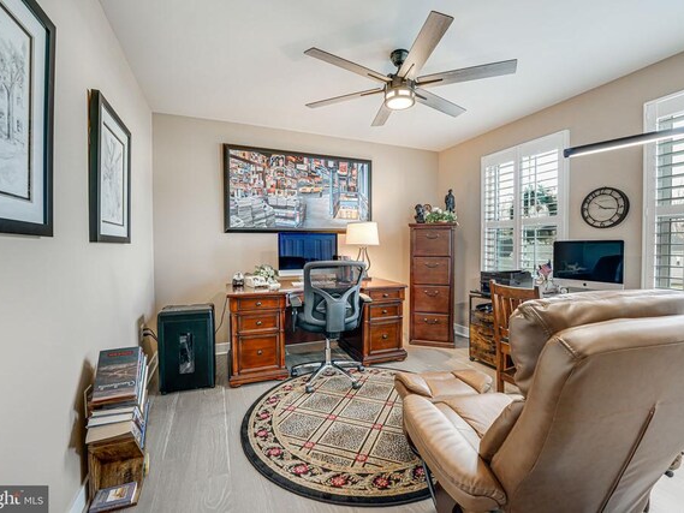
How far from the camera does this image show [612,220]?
9.00ft

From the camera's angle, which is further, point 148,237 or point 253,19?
point 148,237

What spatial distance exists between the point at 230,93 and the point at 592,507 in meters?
3.55

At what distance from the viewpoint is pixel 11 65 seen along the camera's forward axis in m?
1.05

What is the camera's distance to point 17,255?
1.10m

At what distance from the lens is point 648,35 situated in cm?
210

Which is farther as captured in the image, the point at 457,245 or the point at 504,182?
the point at 457,245

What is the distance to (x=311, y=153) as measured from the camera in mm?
3988

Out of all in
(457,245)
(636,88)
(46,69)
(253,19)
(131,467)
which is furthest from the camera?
(457,245)

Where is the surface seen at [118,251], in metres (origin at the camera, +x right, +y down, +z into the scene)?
(-1.54, -0.03, 2.21)

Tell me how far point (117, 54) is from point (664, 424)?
3.37 metres

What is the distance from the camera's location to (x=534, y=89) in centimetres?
287

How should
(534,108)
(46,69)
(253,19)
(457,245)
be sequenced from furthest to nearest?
(457,245) → (534,108) → (253,19) → (46,69)

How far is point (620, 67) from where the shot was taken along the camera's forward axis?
251cm

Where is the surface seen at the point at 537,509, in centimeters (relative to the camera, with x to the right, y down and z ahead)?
(55, 72, 87)

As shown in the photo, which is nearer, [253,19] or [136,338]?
[253,19]

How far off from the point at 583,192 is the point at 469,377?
2.29 metres

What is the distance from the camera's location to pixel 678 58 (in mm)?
2314

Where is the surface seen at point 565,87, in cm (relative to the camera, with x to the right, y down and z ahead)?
(204, -155, 282)

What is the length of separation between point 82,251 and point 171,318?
1.22 metres

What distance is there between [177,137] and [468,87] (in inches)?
119

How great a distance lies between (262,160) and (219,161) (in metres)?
0.48

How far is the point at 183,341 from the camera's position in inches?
108
